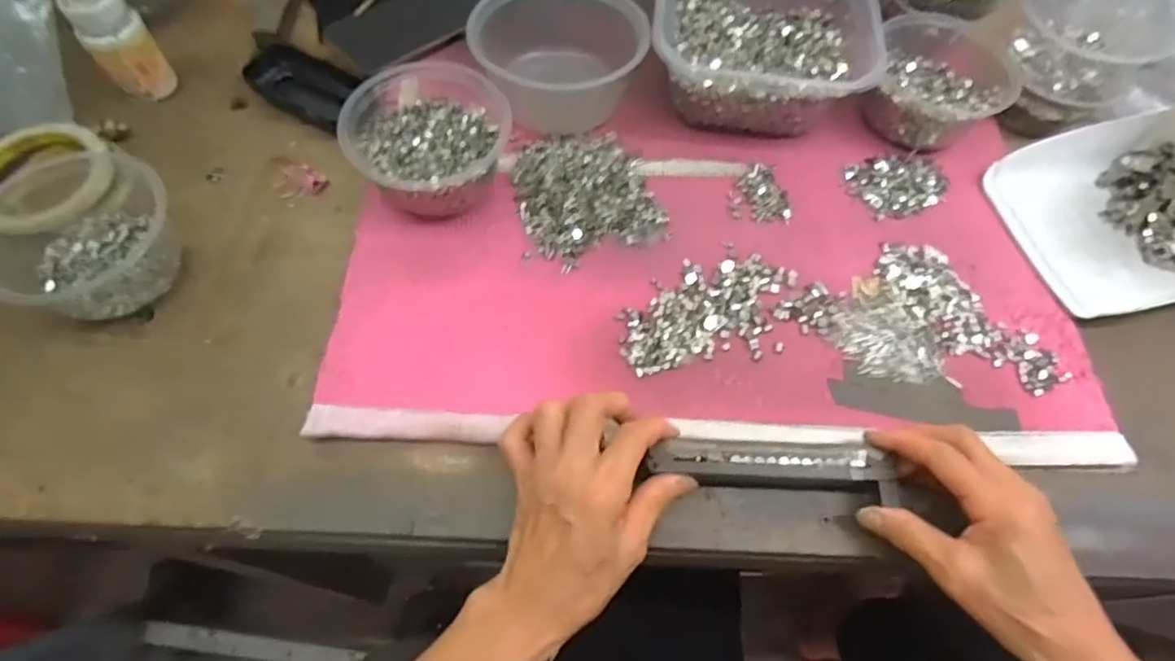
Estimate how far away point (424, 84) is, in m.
0.429
